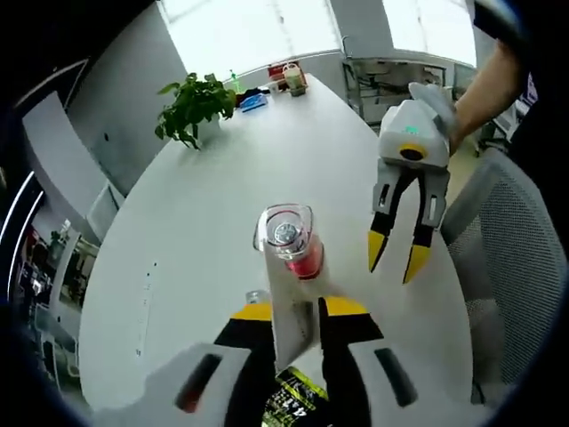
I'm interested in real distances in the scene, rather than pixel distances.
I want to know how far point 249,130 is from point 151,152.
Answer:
approximately 249.3 centimeters
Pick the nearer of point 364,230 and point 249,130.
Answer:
point 364,230
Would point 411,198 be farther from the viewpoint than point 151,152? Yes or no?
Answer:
no
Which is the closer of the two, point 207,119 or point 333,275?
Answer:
point 333,275
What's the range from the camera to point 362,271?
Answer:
approximately 24.3 centimeters
